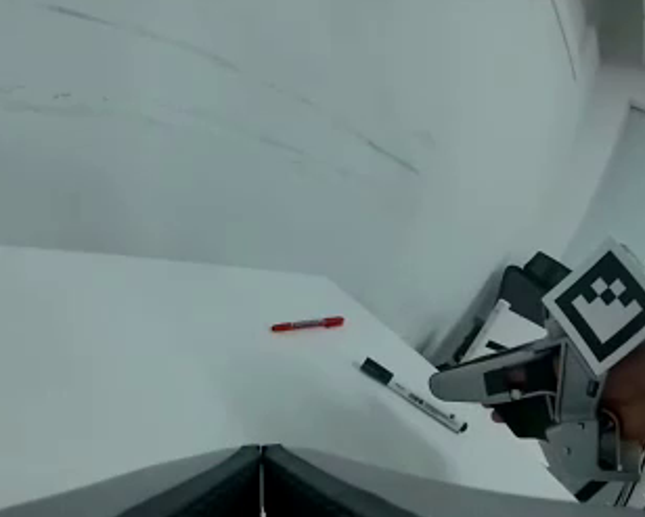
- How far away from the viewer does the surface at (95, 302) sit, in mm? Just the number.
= 257
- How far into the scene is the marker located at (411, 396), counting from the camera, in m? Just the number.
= 0.362
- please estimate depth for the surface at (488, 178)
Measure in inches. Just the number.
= 53.1
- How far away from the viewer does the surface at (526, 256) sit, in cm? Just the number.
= 224.8
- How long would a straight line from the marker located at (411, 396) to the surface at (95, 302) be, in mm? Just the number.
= 370
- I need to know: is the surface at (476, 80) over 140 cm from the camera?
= no
